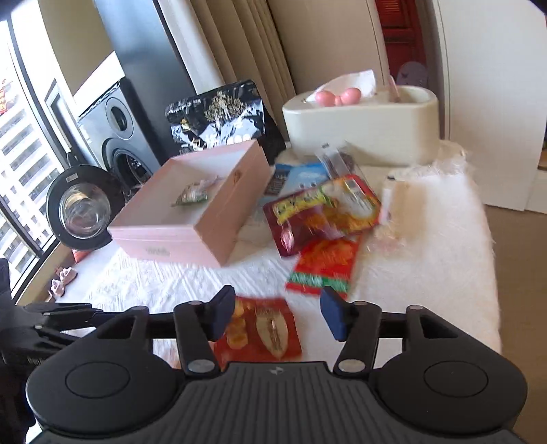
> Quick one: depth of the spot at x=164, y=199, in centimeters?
43.2 cm
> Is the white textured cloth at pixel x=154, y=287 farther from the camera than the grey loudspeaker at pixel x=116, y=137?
No
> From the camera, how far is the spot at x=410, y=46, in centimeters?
73.8 cm
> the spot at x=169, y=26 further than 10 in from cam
Yes
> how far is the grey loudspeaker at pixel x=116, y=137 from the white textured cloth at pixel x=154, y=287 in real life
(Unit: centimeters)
86.9 cm
